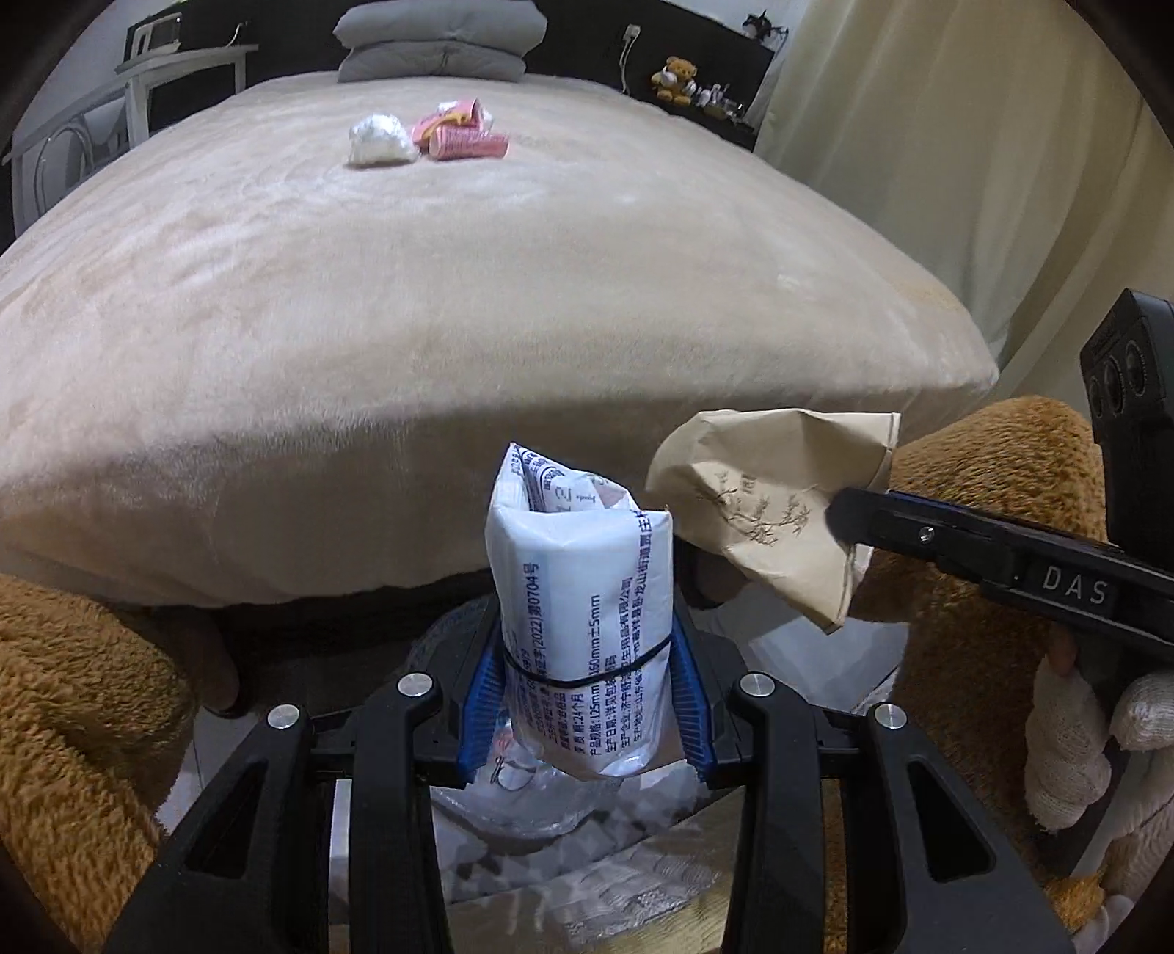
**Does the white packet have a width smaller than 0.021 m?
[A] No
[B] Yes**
[A]

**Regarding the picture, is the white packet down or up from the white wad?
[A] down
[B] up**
[A]

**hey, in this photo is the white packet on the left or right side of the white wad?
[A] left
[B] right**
[B]

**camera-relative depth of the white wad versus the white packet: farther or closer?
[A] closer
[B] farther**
[B]

